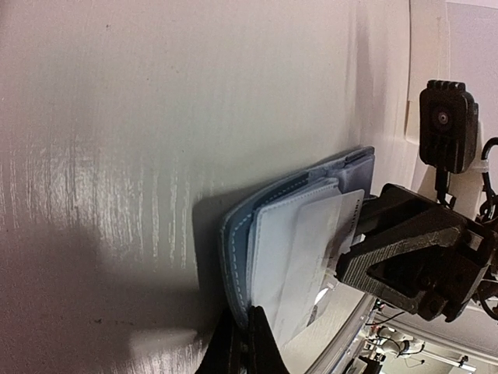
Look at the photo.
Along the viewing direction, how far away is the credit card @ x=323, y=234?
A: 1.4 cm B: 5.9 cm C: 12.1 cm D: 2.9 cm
C: 12.1 cm
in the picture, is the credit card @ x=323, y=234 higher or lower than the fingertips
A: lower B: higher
B: higher
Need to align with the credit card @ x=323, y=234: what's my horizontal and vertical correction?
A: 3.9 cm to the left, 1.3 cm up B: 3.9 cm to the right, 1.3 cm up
B: 3.9 cm to the right, 1.3 cm up
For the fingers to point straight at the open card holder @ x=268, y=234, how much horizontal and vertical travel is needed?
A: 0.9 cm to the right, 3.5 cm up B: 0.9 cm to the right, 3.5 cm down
A: 0.9 cm to the right, 3.5 cm up
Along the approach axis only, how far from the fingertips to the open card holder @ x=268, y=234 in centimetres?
0.9 cm
